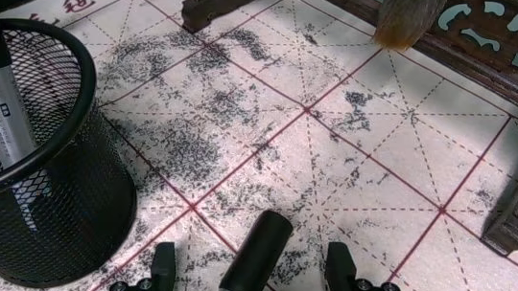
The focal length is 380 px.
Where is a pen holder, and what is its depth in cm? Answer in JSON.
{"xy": [73, 183], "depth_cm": 14.5}
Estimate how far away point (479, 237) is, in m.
0.201
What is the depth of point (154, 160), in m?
0.230
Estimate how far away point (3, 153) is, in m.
0.160
